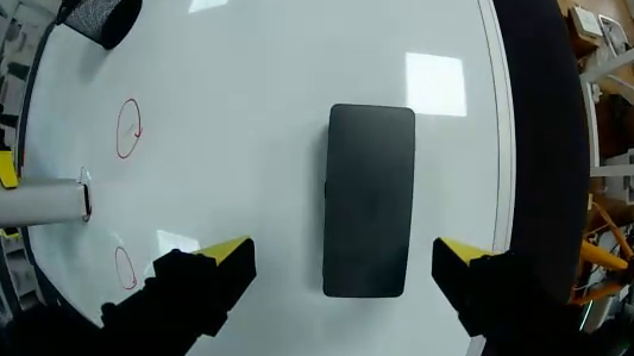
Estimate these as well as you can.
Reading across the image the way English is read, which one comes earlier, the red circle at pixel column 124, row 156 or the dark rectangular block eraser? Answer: the red circle
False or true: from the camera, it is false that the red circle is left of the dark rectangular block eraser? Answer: false
